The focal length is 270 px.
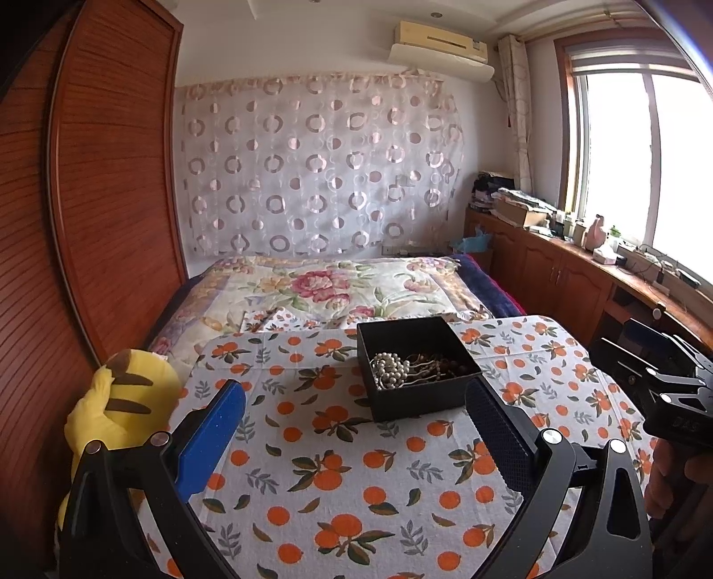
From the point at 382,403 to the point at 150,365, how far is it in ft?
1.593

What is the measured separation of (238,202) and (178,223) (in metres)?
0.915

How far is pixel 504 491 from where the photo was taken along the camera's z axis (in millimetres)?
199

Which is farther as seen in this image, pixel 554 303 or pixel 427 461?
pixel 554 303

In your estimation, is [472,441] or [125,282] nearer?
[472,441]

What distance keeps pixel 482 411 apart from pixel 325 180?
2.125m

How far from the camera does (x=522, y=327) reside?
460 millimetres

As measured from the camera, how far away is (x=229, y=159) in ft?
5.707

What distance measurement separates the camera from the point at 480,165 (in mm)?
2018

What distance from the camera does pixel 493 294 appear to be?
3.878ft

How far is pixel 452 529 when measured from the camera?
0.174 m

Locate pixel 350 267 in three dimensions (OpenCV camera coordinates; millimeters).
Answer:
(-30, -181, 1416)

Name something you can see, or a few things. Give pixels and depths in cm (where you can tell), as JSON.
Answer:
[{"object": "black box", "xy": [417, 370], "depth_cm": 34.6}, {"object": "orange-print worktop", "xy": [339, 481], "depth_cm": 22.8}, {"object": "pearl strand", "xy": [392, 368]}]

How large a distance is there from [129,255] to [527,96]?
2770 millimetres

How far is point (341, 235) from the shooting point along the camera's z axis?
7.153ft

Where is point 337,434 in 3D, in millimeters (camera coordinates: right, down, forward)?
(-21, 147, 281)

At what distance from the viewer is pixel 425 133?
72.37 inches

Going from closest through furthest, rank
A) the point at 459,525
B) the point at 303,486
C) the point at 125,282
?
1. the point at 459,525
2. the point at 303,486
3. the point at 125,282
